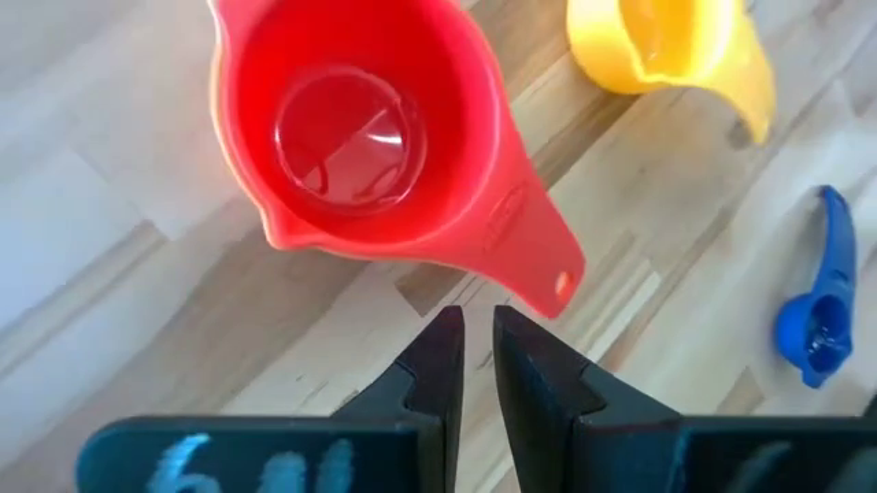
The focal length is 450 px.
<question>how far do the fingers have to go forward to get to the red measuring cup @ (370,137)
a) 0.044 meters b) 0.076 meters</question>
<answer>b)</answer>
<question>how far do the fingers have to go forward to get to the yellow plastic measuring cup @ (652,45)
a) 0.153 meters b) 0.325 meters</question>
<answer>a)</answer>
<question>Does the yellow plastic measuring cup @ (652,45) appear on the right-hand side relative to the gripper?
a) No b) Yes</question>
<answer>b)</answer>
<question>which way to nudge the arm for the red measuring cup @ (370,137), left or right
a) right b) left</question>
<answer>b)</answer>
